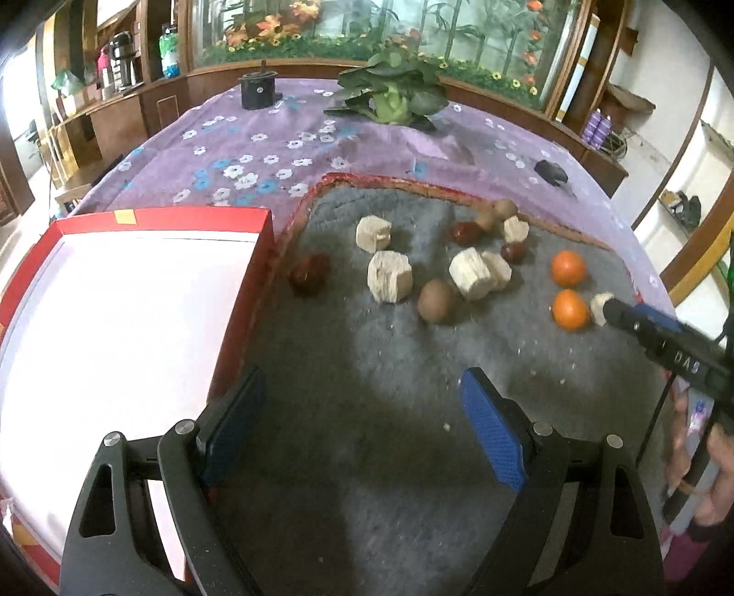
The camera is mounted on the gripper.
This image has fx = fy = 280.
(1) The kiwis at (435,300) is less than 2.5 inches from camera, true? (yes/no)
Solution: no
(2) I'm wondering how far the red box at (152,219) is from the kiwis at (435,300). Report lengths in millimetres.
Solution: approximately 210 millimetres
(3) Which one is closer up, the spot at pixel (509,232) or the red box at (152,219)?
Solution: the red box at (152,219)
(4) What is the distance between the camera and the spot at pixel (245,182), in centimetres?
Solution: approximately 23.7 centimetres
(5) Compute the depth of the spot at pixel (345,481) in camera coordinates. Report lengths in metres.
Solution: approximately 0.107 metres
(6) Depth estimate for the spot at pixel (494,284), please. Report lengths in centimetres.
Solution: approximately 17.2 centimetres
